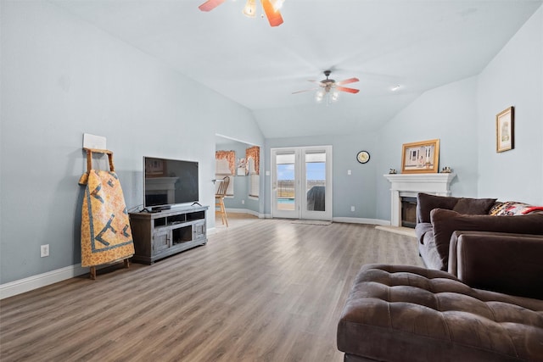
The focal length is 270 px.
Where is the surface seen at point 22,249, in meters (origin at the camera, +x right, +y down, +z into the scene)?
(-2.34, 0.65, 2.53)

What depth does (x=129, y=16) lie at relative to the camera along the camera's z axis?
115 inches

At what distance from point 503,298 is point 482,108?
417cm

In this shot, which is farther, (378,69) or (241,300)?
(378,69)

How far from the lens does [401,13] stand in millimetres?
2844

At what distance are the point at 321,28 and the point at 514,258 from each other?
2.82 meters

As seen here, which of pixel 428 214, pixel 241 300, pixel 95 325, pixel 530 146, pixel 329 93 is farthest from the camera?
pixel 329 93

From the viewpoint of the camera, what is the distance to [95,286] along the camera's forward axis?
2.70m

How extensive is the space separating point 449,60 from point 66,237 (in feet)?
18.0

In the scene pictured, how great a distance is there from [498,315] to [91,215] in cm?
338

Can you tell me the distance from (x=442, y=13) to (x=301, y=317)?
3314 millimetres

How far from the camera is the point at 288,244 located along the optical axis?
449 cm

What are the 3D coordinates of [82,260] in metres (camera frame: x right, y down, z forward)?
(-1.97, 0.83, 2.81)

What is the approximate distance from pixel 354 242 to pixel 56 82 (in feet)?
15.2

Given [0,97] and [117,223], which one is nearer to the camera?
[0,97]

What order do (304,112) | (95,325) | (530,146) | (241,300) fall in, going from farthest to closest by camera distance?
(304,112)
(530,146)
(241,300)
(95,325)

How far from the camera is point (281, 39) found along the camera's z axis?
334 centimetres

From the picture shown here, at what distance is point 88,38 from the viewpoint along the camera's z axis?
3.06 metres

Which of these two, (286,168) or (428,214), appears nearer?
(428,214)

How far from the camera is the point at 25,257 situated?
101 inches

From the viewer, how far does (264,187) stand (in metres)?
7.72

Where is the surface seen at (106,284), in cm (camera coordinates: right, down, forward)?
(-168, 105, 274)

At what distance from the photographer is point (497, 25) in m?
3.05
